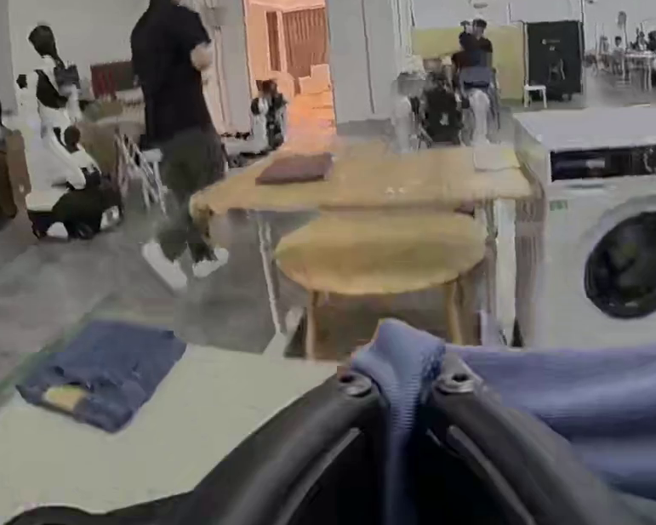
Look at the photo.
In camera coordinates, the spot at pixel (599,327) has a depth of 1.3 m.
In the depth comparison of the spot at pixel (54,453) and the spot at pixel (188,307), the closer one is the spot at pixel (54,453).
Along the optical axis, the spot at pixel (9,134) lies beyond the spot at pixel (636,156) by 2.8 m.
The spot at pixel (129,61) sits 4.9 m from the camera.
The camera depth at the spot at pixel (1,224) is 3.8 m.
